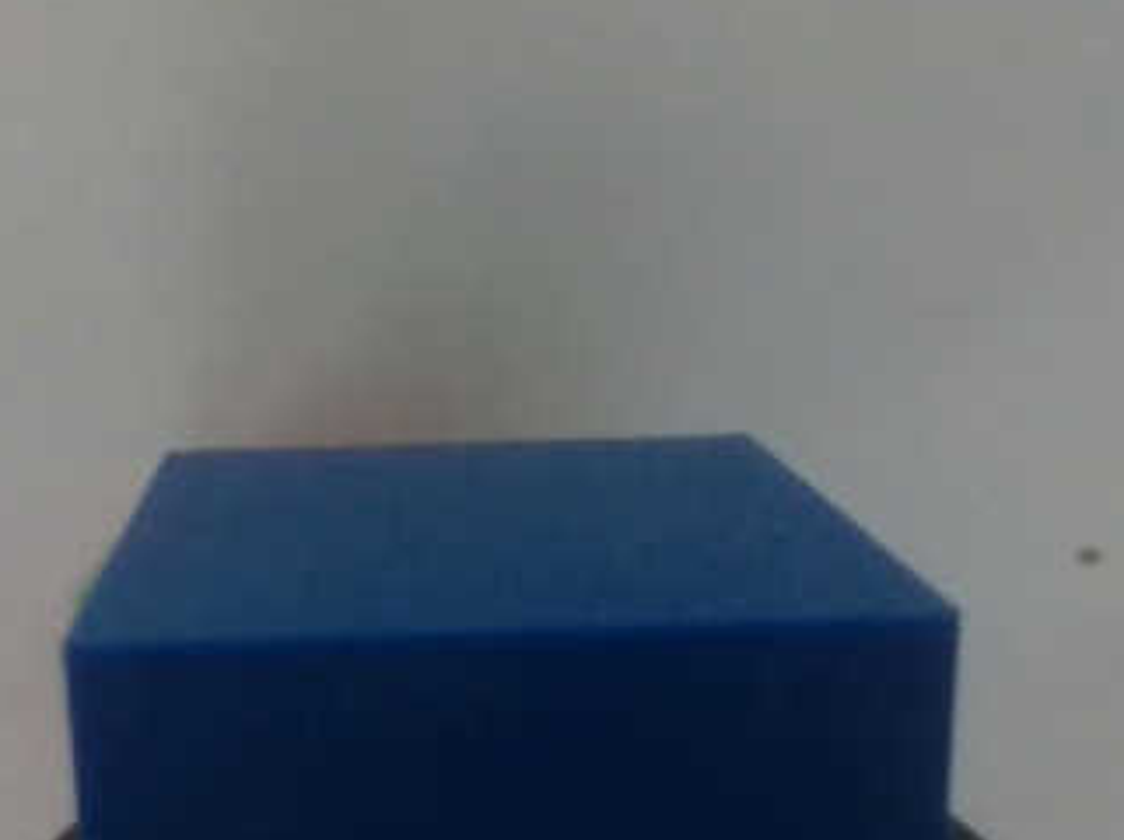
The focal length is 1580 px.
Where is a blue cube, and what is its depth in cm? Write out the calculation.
Pixel: (509, 691)
Edges: (82, 798), (943, 798)
Size in the image = 943 − 82 = 861 px
True size ≈ 5.8 cm
Distance = focal length × true size / size in the image = 1580 × 5.8 / 861 = 10.6 cm
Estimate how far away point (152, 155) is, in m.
0.263
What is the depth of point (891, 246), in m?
0.276
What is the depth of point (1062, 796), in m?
0.286
